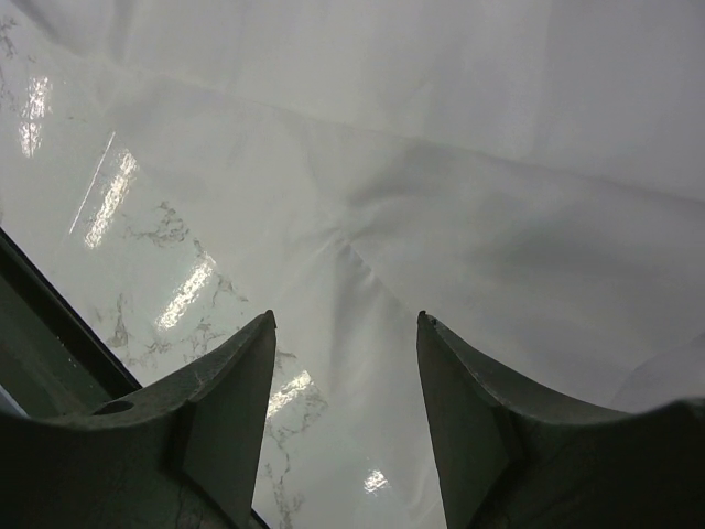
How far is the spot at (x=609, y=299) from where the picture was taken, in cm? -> 16.5
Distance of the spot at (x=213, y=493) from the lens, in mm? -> 82
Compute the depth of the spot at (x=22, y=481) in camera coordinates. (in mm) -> 40
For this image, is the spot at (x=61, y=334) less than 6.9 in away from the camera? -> no
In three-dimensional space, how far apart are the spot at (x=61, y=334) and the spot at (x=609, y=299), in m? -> 0.363
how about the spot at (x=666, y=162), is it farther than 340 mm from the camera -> no
